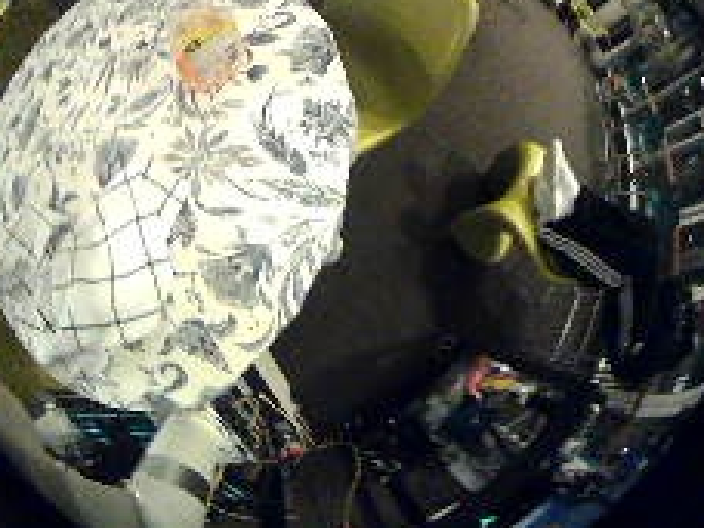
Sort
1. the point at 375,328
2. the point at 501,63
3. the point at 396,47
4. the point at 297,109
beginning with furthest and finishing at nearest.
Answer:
the point at 501,63
the point at 375,328
the point at 396,47
the point at 297,109

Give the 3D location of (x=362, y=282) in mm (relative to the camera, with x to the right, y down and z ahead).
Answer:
(57, 98, 1243)

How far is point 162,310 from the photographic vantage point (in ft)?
0.77

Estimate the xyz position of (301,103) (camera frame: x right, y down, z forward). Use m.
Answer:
(-0.069, -0.214, 0.257)

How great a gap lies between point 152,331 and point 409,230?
122.6cm

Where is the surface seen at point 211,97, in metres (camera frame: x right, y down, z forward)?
(-0.193, -0.212, 0.222)

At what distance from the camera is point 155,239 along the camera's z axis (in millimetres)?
213

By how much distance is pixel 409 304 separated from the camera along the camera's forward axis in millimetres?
1325

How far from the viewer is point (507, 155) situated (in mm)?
1039

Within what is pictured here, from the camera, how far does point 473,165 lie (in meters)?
1.38

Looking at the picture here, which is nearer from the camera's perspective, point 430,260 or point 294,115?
point 294,115

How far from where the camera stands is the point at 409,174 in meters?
1.26

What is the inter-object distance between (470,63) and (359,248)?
1812 millimetres

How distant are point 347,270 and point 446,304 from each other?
0.65 m

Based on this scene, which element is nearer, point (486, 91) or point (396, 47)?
point (396, 47)

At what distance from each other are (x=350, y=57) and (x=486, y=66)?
69.43 inches

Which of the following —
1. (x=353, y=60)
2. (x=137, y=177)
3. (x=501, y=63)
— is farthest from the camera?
(x=501, y=63)

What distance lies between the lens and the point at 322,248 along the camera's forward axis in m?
0.29

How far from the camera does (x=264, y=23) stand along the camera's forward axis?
0.22 m

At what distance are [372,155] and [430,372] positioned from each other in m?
1.30

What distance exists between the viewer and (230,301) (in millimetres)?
265

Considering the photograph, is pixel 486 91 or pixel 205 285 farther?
pixel 486 91

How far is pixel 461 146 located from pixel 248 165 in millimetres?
1540
